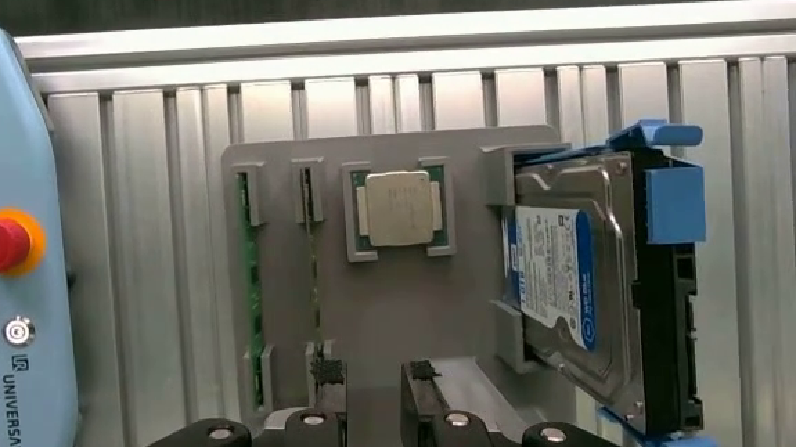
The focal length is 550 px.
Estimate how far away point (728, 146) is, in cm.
34.8
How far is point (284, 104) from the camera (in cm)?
33.9
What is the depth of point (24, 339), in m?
0.299
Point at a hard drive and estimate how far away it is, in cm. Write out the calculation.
Location: (600, 287)
Opposite edges: (597, 152), (605, 406)
Size in the image = sqrt((605 - 597)**2 + (406 - 152)**2) = 254 px
True size ~ 10.1 cm
Depth = focal length * true size / size in the image = 550 * 10.1 / 254 = 21.9 cm
